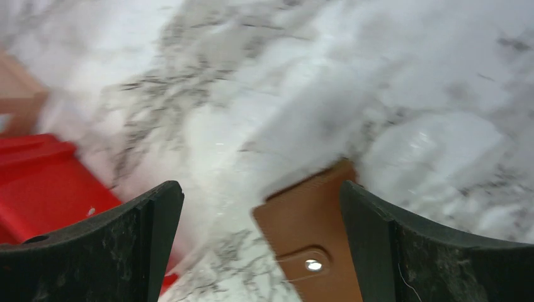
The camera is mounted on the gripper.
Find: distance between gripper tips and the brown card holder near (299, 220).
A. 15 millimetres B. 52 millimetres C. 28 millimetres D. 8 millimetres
B
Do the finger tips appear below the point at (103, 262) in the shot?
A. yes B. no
B
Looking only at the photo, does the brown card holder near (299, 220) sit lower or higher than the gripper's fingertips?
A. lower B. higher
A
